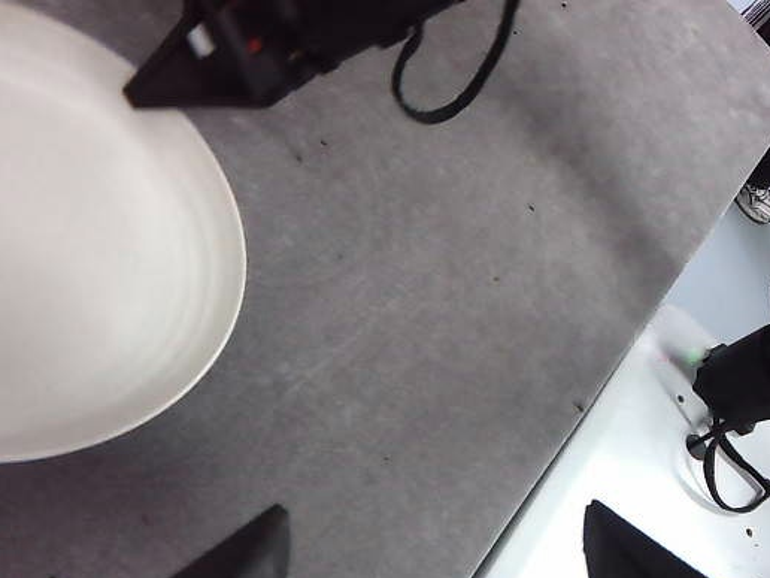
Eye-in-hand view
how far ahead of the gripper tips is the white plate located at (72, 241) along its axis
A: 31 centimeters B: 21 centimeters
B: 21 centimeters
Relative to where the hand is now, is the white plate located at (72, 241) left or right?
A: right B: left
B: left
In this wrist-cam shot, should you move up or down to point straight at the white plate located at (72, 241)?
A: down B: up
B: up
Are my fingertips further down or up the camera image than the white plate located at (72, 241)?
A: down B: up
A: down
